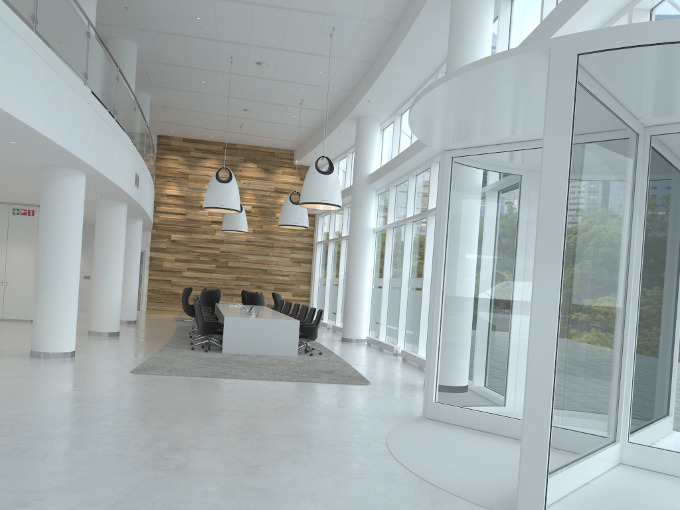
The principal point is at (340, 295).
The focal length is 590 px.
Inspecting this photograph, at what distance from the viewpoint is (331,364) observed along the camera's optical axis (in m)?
11.0

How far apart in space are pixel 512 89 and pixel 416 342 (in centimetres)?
876

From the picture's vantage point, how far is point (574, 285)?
3757 millimetres

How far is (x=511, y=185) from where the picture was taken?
631cm

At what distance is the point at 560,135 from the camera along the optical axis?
12.5ft

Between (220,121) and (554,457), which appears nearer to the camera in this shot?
(554,457)

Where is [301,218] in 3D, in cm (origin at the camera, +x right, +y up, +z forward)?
(-107, 216, 1651)

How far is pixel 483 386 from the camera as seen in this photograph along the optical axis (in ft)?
21.1

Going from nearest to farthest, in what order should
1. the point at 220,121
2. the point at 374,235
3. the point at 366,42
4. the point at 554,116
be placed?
the point at 554,116 → the point at 366,42 → the point at 374,235 → the point at 220,121

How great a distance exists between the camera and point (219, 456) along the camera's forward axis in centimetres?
485

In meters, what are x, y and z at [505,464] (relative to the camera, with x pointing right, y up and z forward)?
(1.46, -1.48, 5.17)

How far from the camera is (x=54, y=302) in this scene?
9.47 metres

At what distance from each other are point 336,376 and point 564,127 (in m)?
6.42

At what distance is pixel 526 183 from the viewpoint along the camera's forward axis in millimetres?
6204

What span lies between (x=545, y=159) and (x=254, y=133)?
59.4ft

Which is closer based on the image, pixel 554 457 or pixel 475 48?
pixel 554 457

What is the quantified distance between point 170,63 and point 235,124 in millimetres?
5301

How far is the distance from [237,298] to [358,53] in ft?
39.0

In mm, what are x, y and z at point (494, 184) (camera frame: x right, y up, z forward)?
(1689, 1220, 6441)

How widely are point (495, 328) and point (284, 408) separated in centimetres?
259

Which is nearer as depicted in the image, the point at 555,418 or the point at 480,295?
the point at 555,418

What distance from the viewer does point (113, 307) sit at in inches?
526

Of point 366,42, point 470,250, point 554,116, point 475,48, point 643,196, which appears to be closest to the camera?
point 643,196
